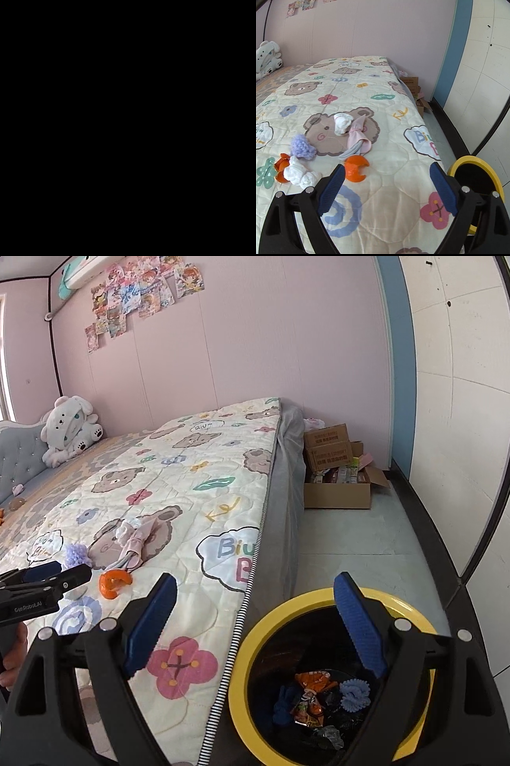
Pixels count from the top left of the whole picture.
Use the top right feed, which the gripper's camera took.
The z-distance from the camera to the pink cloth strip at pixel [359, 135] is 27.1 cm.
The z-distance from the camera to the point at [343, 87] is 56.3 cm.
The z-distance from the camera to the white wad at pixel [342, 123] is 27.7 cm.
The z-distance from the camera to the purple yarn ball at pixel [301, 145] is 20.7 cm.
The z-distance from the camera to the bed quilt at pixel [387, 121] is 37.3 cm.
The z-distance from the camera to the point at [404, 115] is 41.6 cm.
